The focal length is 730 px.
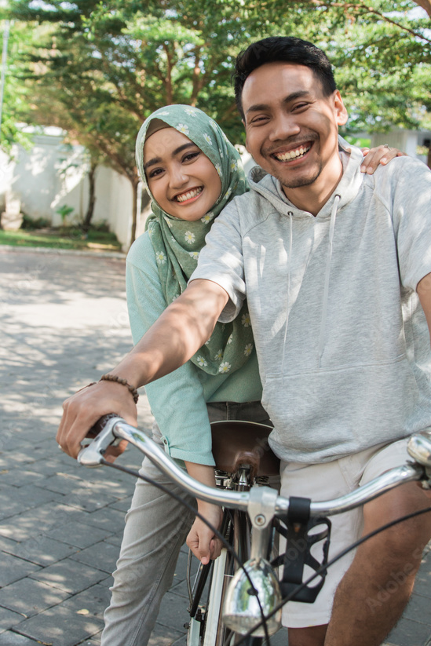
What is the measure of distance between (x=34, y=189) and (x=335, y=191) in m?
25.6

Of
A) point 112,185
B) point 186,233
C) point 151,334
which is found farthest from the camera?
point 112,185

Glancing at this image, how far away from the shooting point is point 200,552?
210 cm

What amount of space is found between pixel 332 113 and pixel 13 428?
405cm

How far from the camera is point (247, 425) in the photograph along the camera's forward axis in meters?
2.26

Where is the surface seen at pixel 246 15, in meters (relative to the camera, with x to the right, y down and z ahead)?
(0.34, -3.34, 7.78)

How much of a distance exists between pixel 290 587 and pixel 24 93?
25.5 metres

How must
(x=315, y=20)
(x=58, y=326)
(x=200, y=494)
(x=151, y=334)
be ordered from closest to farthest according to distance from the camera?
(x=200, y=494) → (x=151, y=334) → (x=315, y=20) → (x=58, y=326)

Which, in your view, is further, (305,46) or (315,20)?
(315,20)

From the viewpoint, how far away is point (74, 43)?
15268mm

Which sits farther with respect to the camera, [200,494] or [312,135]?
[312,135]

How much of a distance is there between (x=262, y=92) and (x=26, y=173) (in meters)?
25.2

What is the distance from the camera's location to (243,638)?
1241 mm

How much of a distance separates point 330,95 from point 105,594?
2.40 metres

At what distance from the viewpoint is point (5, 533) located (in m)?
3.85

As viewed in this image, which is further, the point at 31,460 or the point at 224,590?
the point at 31,460

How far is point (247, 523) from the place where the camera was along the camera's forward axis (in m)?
1.96

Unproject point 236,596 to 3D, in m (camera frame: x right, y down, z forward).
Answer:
(0.04, 0.46, 1.23)

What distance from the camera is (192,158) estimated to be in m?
2.35

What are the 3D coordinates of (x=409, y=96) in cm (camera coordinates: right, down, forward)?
(468, -546, 1738)

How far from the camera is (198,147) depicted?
234 cm

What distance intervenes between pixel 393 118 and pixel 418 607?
1645 cm

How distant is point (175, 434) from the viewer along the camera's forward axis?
7.04ft
